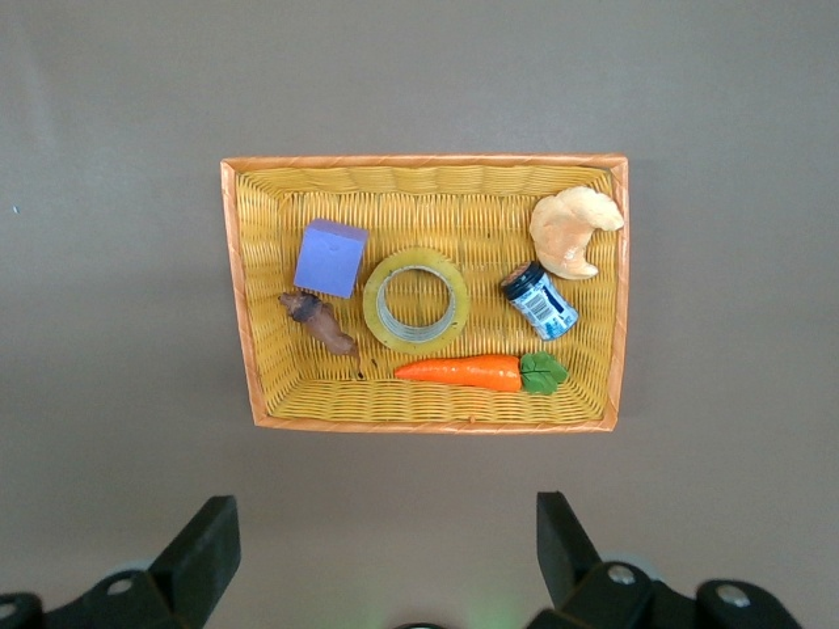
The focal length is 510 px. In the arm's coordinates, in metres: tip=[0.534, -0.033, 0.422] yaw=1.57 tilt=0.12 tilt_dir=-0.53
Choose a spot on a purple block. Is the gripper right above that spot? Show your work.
Purple block: pixel (333, 245)
Where the gripper would land: (432, 287)
Gap right in the image ~ -0.093 m
Gap up in the image ~ 0.052 m
Image right, in the arm's axes = (cos(yaw), sin(yaw)) = (cos(1.57), sin(1.57)) = (0.001, 1.000)
Image up, in the arm's axes = (-sin(yaw), cos(yaw)) = (-1.000, 0.001)
Move = gap right * image right + gap up * image up = -0.093 * (0.001, 1.000) + 0.052 * (-1.000, 0.001) = (-0.052, -0.093) m
Goal = tip + move = (0.534, -0.033) + (-0.052, -0.093) = (0.482, -0.126) m
Length of the move = sqrt((-0.052)**2 + (-0.093)**2) = 0.107 m
Lined up (within 0.02 m)? 0.107 >= 0.02, so no
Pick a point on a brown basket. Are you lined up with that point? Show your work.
Brown basket: pixel (464, 206)
Where the gripper would land: (432, 287)
Gap right in the image ~ 0.036 m
Gap up in the image ~ 0.088 m
Image right, in the arm's axes = (cos(yaw), sin(yaw)) = (cos(1.57), sin(1.57)) = (0.001, 1.000)
Image up, in the arm's axes = (-sin(yaw), cos(yaw)) = (-1.000, 0.001)
Move = gap right * image right + gap up * image up = 0.036 * (0.001, 1.000) + 0.088 * (-1.000, 0.001) = (-0.088, 0.036) m
Goal = tip + move = (0.534, -0.033) + (-0.088, 0.036) = (0.446, 0.003) m
Length of the move = sqrt((-0.088)**2 + 0.036**2) = 0.095 m
Lined up (within 0.02 m)? 0.095 >= 0.02, so no
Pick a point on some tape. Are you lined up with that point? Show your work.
Tape: pixel (412, 340)
Where the gripper would land: (432, 287)
Gap right in the image ~ -0.020 m
Gap up in the image ~ -0.050 m
Image right, in the arm's axes = (cos(yaw), sin(yaw)) = (cos(1.57), sin(1.57)) = (0.001, 1.000)
Image up, in the arm's axes = (-sin(yaw), cos(yaw)) = (-1.000, 0.001)
Move = gap right * image right + gap up * image up = -0.020 * (0.001, 1.000) + (-0.050) * (-1.000, 0.001) = (0.050, -0.020) m
Goal = tip + move = (0.534, -0.033) + (0.050, -0.020) = (0.584, -0.053) m
Length of the move = sqrt(0.050**2 + (-0.020)**2) = 0.054 m
Lined up (within 0.02 m)? 0.054 >= 0.02, so no
